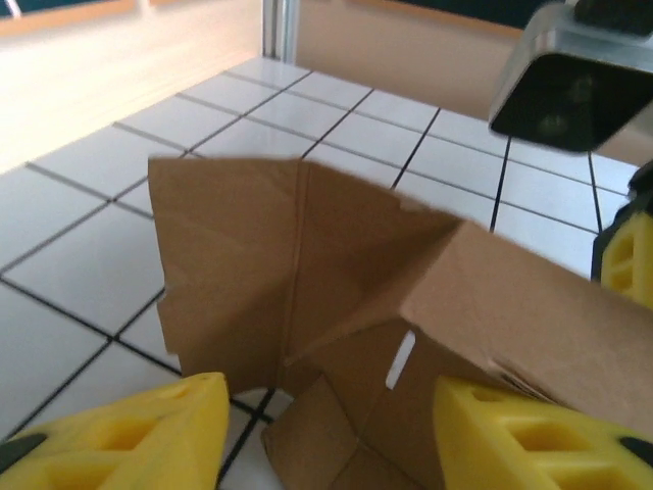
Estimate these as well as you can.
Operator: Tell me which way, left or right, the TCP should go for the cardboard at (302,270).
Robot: Left
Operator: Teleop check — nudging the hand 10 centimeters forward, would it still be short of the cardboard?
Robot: Nope
